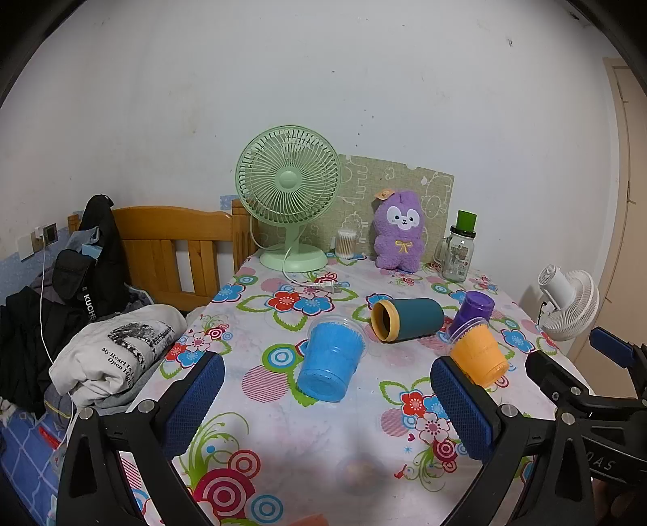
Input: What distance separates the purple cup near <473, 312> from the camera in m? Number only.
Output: 0.328
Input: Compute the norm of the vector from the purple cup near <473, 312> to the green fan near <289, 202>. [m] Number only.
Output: 0.387
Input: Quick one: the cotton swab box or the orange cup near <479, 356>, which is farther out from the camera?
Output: cotton swab box
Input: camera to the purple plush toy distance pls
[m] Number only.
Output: 0.600
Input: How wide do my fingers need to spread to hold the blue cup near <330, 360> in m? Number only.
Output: 0.059
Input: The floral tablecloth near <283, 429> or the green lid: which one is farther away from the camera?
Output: green lid
